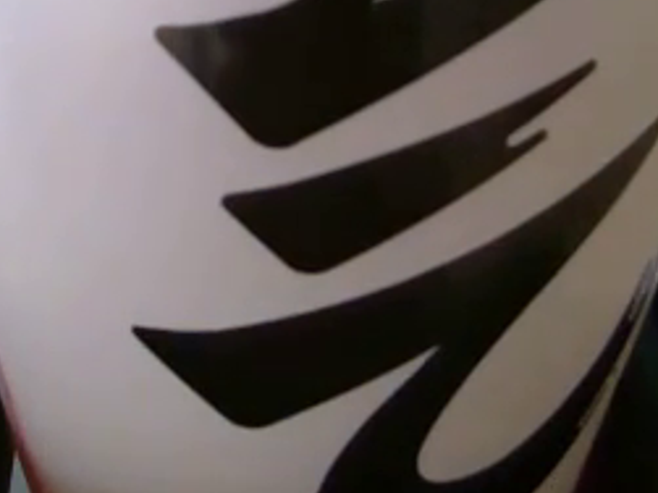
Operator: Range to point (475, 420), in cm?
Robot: Depth: 7.5 cm.
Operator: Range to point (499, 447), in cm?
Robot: Its depth is about 7.7 cm.
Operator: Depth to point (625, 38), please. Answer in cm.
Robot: I'd say 6.3 cm.
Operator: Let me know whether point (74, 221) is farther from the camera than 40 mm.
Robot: yes
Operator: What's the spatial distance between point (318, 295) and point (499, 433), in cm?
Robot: roughly 2.3 cm
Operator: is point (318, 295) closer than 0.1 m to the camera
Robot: yes
